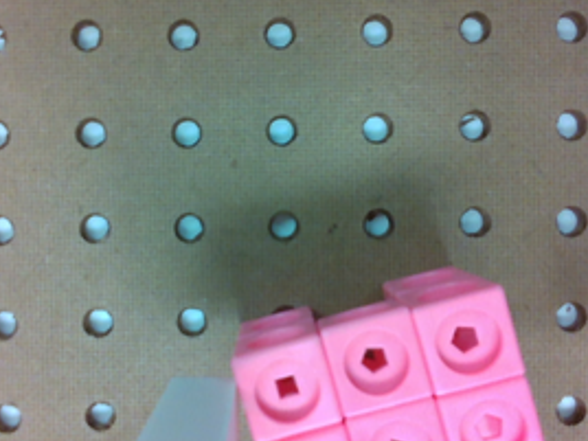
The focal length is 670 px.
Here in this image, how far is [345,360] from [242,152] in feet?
0.21

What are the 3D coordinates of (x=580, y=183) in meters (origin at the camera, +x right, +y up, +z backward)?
(0.075, 0.010, -0.181)

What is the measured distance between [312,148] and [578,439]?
106 mm

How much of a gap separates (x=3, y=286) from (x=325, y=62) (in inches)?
4.10

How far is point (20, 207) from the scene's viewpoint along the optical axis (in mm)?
177

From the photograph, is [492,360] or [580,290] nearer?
[492,360]

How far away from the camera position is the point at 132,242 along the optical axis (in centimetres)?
17.8

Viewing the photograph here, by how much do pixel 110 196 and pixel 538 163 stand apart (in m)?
0.11

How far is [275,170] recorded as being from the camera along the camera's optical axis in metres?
0.18

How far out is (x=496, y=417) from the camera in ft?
0.47

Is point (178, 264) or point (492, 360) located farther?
point (178, 264)

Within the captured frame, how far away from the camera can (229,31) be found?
0.580ft

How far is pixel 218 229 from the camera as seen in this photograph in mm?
179

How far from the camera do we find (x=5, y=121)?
176 mm

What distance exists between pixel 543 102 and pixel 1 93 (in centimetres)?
14.2

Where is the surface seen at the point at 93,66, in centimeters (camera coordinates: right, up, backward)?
(-5.3, 4.0, -17.6)

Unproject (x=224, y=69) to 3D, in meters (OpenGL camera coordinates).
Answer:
(-0.018, 0.040, -0.177)

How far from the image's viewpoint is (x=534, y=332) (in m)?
0.18

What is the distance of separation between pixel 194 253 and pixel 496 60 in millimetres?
94

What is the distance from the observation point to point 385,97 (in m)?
0.18
